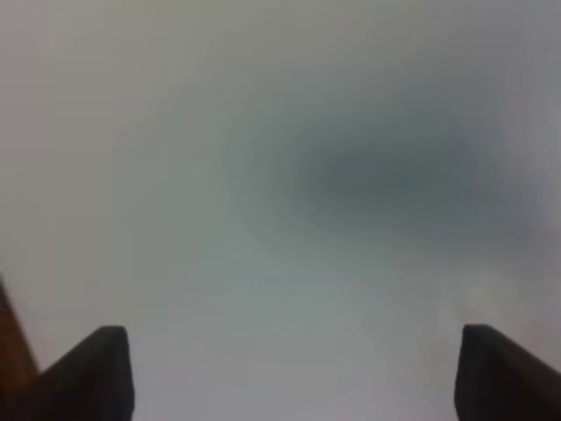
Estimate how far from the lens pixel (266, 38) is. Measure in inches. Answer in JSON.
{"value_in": 11.3}
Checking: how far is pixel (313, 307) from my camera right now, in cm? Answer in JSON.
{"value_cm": 28.2}
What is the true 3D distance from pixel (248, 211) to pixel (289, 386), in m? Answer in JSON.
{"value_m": 0.097}
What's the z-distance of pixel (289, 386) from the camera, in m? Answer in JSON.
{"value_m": 0.289}
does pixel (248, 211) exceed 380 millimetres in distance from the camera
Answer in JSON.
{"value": false}
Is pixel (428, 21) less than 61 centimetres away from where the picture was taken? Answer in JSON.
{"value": true}
